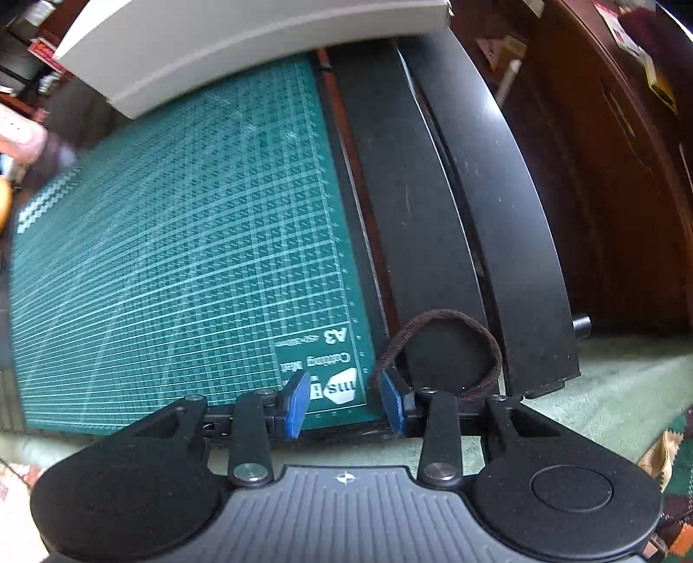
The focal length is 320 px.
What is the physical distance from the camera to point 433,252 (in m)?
0.212

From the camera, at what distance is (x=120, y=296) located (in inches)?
9.76

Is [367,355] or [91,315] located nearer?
[367,355]

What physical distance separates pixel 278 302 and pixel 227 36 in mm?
202

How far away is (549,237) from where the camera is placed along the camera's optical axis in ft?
0.658

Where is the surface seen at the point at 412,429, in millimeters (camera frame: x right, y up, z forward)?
(20, -40, 94)

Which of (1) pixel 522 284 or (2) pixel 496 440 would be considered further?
(1) pixel 522 284

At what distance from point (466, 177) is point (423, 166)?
0.033m

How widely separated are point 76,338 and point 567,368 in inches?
18.10

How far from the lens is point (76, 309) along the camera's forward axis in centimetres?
25.9

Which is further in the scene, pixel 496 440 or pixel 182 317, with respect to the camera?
pixel 182 317

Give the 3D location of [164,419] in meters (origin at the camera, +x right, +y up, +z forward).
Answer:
(-0.050, -0.032, 0.073)

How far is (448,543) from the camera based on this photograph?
0.037 meters

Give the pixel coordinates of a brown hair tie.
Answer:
(442, 351)

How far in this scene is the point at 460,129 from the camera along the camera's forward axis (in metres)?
0.215

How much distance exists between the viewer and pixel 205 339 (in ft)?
0.754

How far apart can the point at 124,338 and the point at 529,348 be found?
0.334 meters

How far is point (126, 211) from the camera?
0.255 metres
